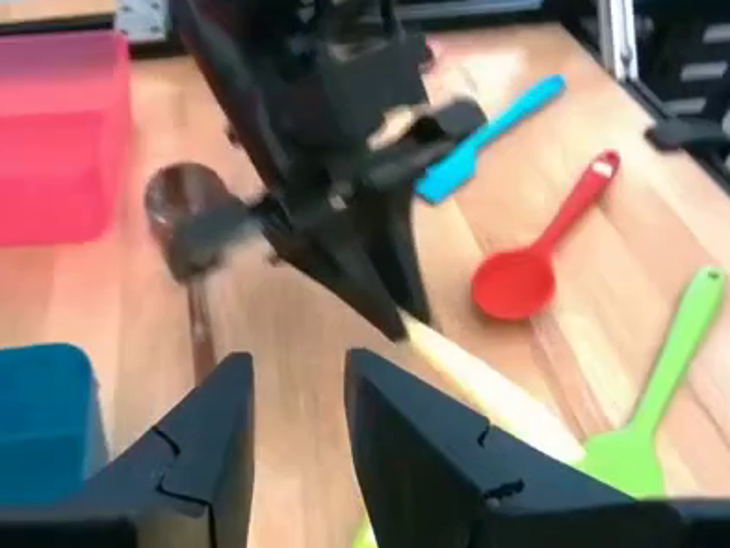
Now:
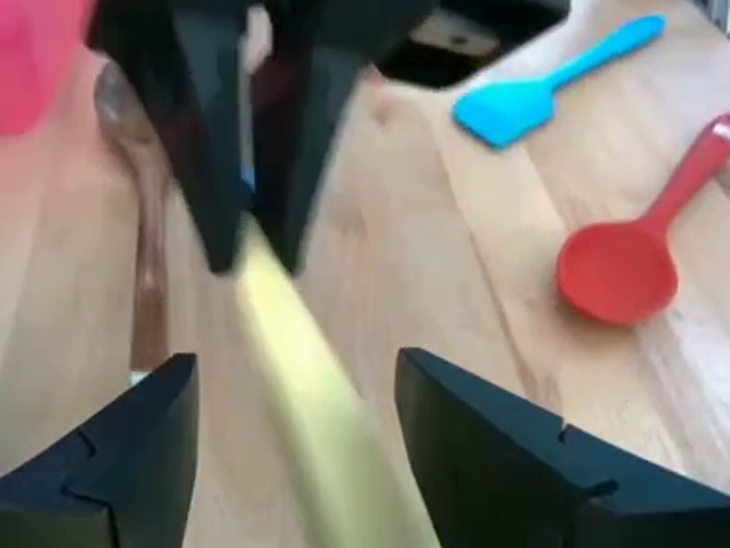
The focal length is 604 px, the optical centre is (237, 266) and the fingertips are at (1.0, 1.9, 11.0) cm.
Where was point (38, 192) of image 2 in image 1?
[117, 276]
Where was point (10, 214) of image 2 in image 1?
[101, 295]
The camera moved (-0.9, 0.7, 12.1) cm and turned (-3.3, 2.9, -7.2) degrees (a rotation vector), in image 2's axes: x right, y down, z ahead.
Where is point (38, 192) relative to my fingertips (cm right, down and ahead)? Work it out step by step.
Match in image 1: (117, 276)
Lens distortion: small
Without the rotation = (117, 276) rotated by (3.3, -2.9, 7.2) degrees = (87, 224)
Disparity in x = 87 - 38 = 49 px
Pixels from centre = 87 - 237 = -150 px
Depth = (focal length * move right - pixels from centre * move ahead) / disparity = (604 * (-0.9) - (-150) * 12.1) / 49 = (-543.6 - (-1815)) / 49 = 1271.4 / 49 = 25.9 cm
Right of the camera = (x - centre x) * depth / focal length = (38 - 237) * 25.9 / 604 = -8.5 cm
Down from the camera = (y - centre y) * depth / focal length = (192 - 266) * 25.9 / 604 = -3.2 cm
From the fingertips = (right, down, depth) - fingertips = (-8.5, -3.2, 25.9) - (1.0, 1.9, 11.0) = (-9.5, -5.1, 14.9) cm
Between the fingers? no
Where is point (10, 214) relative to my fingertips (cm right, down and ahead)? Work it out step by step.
Match in image 1: (101, 295)
Lens distortion: small
Without the rotation = (101, 295) rotated by (3.3, -2.9, 7.2) degrees = (68, 241)
Disparity in x = 68 - 10 = 58 px
Pixels from centre = 68 - 237 = -169 px
Depth = (focal length * move right - pixels from centre * move ahead) / disparity = (604 * (-0.9) - (-169) * 12.1) / 58 = (-543.6 - (-2044.9)) / 58 = 1501.3 / 58 = 25.9 cm
Right of the camera = (x - centre x) * depth / focal length = (10 - 237) * 25.9 / 604 = -9.7 cm
Down from the camera = (y - centre y) * depth / focal length = (214 - 266) * 25.9 / 604 = -2.2 cm
From the fingertips = (right, down, depth) - fingertips = (-9.7, -2.2, 25.9) - (1.0, 1.9, 11.0) = (-10.7, -4.1, 14.9) cm
Between the fingers? no
